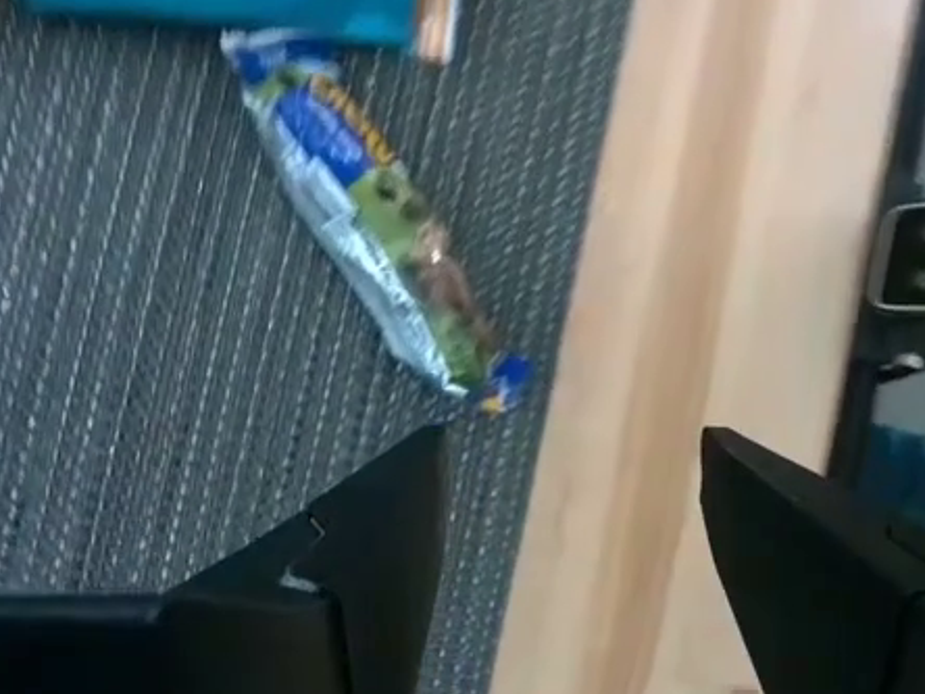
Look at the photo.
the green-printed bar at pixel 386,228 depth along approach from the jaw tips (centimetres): 10.3
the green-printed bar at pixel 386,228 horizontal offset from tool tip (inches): left 1.9
